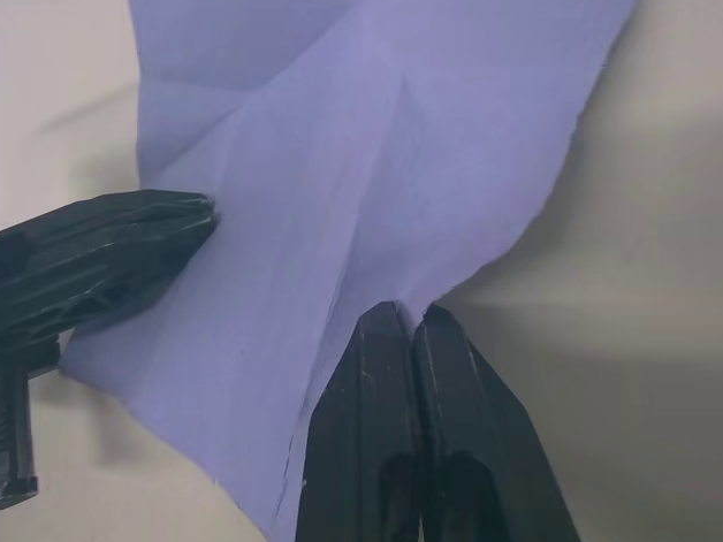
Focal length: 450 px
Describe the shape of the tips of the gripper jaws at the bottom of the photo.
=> Tapered and angular
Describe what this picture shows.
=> Dark gripper jaws pinch the edge of a creased, pale purple piece of paper, while another dark gripper-like part touches it from the left, above a pale surface.
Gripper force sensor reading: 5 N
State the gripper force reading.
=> 5 N
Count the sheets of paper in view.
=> One
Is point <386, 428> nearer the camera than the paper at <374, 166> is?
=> yes
